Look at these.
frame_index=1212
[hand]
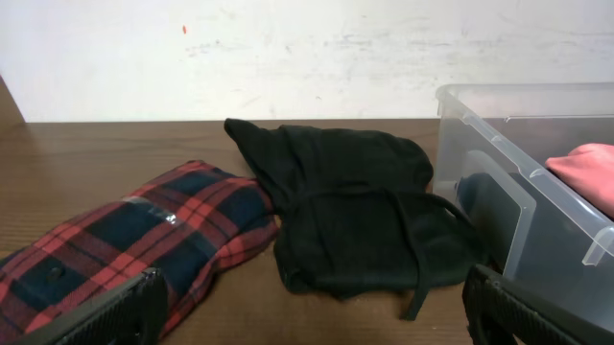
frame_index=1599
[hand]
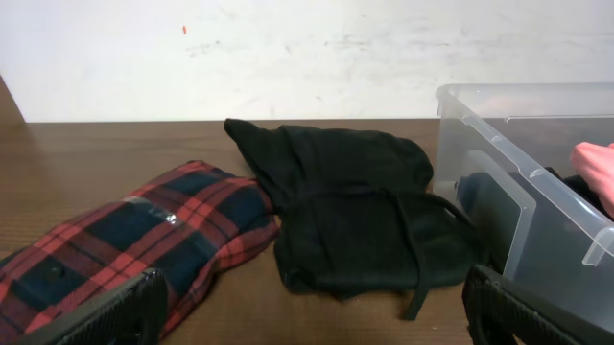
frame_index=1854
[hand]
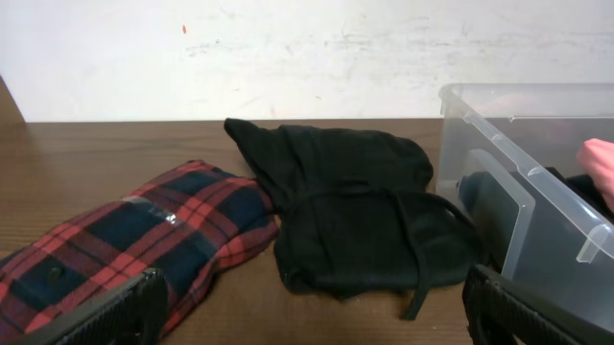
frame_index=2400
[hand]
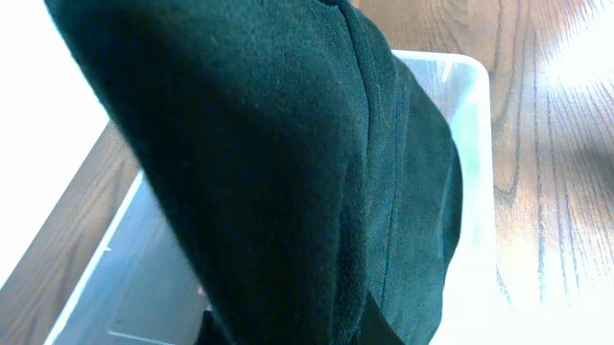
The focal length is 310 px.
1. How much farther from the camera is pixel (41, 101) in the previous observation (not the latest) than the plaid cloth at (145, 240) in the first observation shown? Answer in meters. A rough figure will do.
0.34 meters
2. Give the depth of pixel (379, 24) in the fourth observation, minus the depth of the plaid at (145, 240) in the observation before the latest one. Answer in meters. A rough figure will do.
0.25 meters
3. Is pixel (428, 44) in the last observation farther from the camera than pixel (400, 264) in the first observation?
yep
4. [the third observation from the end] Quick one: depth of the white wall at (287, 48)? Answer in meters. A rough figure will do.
about 0.54 meters
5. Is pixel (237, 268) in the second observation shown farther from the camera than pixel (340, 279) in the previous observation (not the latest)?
yep
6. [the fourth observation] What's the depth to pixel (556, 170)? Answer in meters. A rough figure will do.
about 0.36 meters
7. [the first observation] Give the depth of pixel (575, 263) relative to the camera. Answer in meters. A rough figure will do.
about 0.19 meters
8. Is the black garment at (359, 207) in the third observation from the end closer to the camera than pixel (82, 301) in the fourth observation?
nope
